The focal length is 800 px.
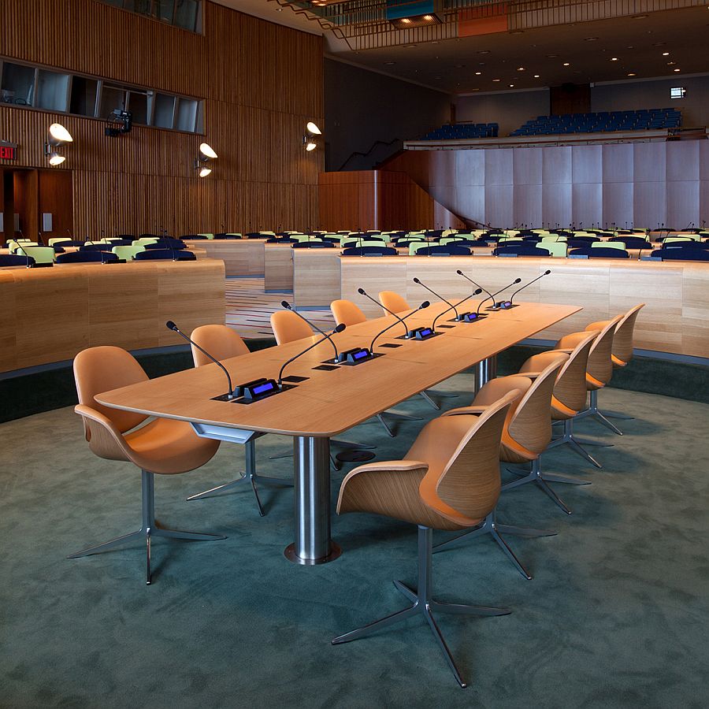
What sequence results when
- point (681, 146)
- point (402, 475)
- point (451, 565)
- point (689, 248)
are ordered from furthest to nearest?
1. point (681, 146)
2. point (689, 248)
3. point (451, 565)
4. point (402, 475)

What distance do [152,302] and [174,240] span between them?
6.33 metres

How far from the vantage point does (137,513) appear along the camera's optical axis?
3.81m

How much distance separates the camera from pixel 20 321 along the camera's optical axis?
5473 millimetres

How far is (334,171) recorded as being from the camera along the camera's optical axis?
21828 millimetres

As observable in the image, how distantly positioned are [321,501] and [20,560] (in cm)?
126

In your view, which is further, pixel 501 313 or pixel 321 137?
pixel 321 137

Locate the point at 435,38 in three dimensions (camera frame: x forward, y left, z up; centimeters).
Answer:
(1892, -190, 744)

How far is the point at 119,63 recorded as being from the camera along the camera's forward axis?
14906 millimetres

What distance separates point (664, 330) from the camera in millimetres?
6316

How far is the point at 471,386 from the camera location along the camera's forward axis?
6656 mm

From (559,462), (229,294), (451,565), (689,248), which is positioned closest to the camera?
(451,565)

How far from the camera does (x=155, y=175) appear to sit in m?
16.0

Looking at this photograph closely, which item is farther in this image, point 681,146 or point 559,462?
point 681,146

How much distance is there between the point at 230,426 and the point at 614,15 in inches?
667

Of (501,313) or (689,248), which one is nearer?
(501,313)

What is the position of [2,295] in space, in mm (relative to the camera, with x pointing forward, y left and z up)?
(5270, 2309, 385)

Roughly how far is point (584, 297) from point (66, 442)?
429 cm

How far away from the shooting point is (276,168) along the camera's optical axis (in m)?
19.0

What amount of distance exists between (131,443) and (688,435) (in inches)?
138

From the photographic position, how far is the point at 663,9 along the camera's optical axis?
53.2 feet

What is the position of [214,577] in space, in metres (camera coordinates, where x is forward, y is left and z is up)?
(3.15, 0.55, -0.87)

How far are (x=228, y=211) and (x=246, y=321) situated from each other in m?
9.60
